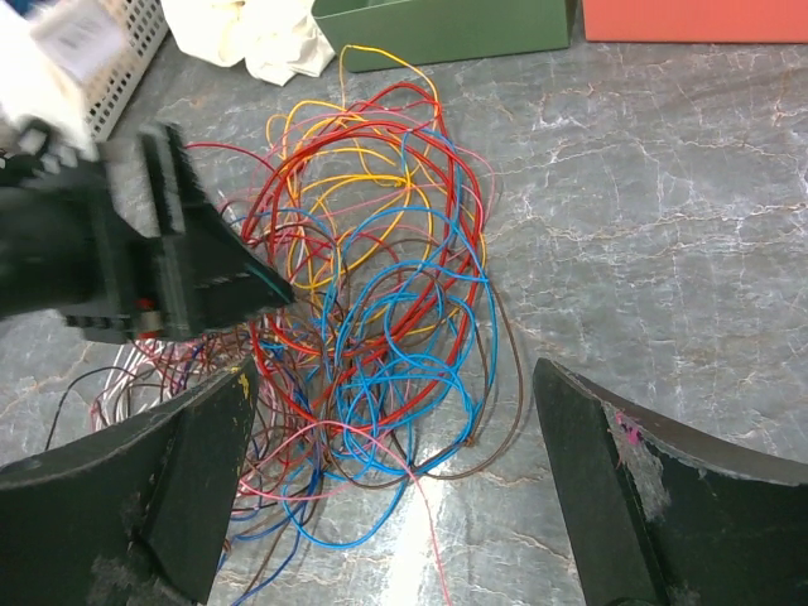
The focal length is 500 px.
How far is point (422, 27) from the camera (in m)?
0.366
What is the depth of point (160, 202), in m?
0.223
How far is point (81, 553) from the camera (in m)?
0.068
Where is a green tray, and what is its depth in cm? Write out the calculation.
Position in the image: (419, 30)
Endpoints: (323, 32), (570, 32)
Span in pixels = 570 - 323 = 247 px
Real span ~ 19.0 cm
Distance = focal length * real span / span in pixels = 500 * 19.0 / 247 = 38.5 cm
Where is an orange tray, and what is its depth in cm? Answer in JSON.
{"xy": [610, 19], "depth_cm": 32.4}
